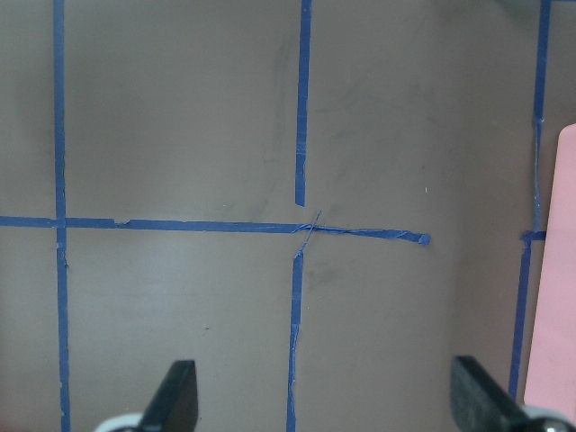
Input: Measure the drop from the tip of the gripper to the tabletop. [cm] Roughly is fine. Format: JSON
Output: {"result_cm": 27}
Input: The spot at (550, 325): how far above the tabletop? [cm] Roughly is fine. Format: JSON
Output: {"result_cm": 3}
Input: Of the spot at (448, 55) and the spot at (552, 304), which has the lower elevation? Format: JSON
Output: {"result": "spot at (448, 55)"}
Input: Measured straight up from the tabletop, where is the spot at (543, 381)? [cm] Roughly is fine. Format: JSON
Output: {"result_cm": 3}
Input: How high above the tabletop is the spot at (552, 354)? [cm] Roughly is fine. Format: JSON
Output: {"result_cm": 4}
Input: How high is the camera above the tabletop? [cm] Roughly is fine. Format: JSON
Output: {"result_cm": 42}
